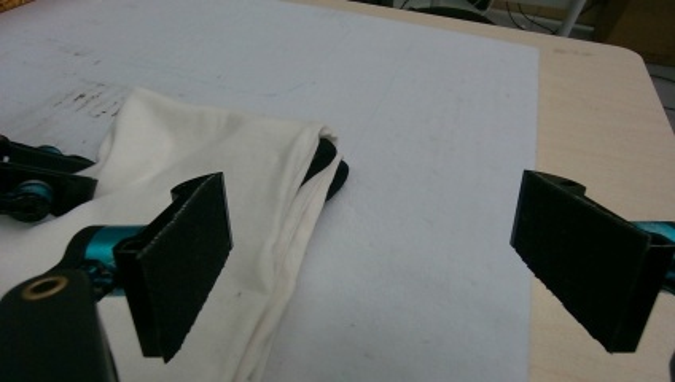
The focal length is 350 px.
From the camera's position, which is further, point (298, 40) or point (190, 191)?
point (298, 40)

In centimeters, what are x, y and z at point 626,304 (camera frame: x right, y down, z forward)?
(5.7, 2.3, 6.8)

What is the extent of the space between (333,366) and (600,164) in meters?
0.241

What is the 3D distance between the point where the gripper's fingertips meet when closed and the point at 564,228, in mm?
55

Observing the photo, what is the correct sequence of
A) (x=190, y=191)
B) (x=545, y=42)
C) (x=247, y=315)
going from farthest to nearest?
(x=545, y=42) → (x=247, y=315) → (x=190, y=191)

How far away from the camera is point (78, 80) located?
30.7 centimetres

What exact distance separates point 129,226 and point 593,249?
0.103 metres

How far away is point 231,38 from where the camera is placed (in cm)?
36.6

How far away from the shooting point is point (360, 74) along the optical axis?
321 mm

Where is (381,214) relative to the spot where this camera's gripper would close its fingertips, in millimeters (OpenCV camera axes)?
(18, 8, 97)

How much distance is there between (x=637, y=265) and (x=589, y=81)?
1.202 feet

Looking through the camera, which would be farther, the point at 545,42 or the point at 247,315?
the point at 545,42

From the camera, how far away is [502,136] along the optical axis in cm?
26.3

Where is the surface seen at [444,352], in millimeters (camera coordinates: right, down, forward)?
(49, 74, 156)

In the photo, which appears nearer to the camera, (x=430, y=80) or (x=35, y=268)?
(x=35, y=268)

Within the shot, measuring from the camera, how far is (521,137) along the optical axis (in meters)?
0.261

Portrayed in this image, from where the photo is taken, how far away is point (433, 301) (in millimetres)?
172

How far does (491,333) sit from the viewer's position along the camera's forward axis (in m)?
0.162

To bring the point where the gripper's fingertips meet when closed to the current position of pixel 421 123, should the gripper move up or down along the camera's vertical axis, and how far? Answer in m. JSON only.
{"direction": "up", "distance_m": 0.059}

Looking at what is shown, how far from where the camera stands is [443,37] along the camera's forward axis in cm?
37.6

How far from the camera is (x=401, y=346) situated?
0.517ft

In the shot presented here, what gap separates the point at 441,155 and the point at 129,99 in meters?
0.227

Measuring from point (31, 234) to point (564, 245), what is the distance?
25.1cm

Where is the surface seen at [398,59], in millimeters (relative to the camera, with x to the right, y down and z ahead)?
(61, -129, 341)

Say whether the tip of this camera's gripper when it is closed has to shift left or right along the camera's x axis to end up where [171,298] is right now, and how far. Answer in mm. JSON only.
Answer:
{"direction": "left", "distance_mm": 44}

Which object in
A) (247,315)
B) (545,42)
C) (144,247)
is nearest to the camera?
(144,247)

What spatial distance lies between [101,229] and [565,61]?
0.454 metres
